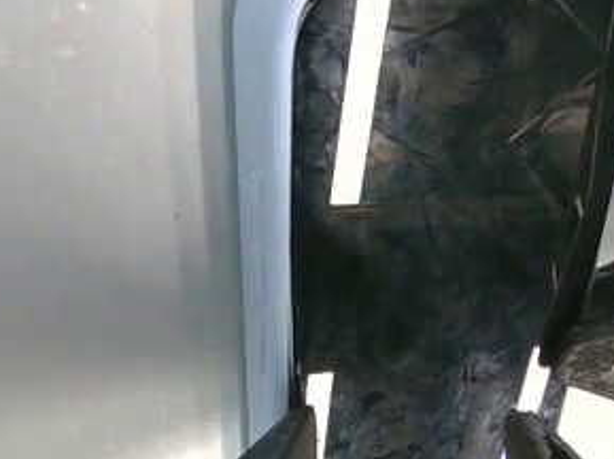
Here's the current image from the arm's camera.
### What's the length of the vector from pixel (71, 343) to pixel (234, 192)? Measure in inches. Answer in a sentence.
The distance is about 1.3 in.

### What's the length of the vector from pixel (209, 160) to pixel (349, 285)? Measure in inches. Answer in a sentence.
The distance is about 1.3 in.

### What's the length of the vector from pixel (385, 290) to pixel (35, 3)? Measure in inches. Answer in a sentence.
The distance is about 2.8 in.

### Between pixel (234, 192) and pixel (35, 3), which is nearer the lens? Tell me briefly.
Pixel (35, 3), I think.

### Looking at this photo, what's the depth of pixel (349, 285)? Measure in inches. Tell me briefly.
5.6 in or so.

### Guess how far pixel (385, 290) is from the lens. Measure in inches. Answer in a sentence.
I'd estimate 5.8 in.

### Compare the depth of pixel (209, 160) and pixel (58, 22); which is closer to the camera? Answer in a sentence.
Pixel (58, 22) is nearer the lens.

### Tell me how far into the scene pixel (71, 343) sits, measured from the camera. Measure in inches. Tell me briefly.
Roughly 5.0 in.

